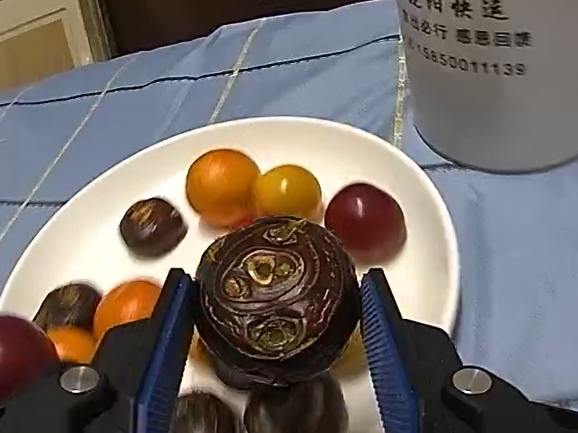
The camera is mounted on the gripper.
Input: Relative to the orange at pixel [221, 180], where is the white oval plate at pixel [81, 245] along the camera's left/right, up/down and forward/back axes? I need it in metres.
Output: Left: 0.098 m, down: 0.045 m, forward: 0.029 m
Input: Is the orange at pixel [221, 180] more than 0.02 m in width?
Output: Yep
